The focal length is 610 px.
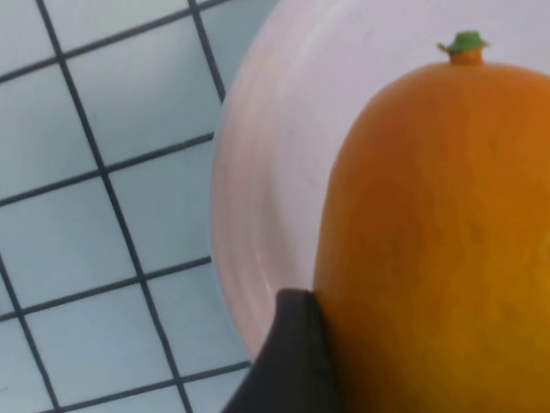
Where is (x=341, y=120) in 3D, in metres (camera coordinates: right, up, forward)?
(0.022, 0.028, 0.201)

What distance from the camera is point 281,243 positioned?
210 millimetres

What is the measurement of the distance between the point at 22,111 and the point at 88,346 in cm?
9.1

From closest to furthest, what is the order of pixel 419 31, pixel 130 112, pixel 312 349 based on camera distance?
pixel 312 349 → pixel 419 31 → pixel 130 112

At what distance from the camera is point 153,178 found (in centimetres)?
21.8

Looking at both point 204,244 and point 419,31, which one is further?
point 204,244

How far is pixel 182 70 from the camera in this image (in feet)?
0.692

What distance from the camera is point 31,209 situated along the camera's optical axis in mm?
227

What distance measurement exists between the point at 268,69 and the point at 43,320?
12.9cm

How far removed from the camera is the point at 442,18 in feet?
0.631

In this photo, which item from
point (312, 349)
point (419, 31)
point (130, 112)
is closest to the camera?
point (312, 349)

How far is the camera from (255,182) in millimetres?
206

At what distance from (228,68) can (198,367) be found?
10.9cm

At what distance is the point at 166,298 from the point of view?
8.81 inches

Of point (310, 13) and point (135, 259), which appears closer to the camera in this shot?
point (310, 13)

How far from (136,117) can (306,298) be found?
13.0 cm

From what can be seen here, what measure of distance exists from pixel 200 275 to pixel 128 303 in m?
0.030

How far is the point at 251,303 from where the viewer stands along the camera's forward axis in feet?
0.656

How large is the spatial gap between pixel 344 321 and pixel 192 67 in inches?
5.63

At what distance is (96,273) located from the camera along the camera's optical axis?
22.7cm

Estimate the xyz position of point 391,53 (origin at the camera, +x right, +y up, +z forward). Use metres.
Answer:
(0.037, 0.049, 0.196)

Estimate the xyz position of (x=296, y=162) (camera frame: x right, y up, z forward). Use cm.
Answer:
(0.7, 1.5, 20.6)

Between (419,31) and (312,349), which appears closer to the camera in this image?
(312,349)
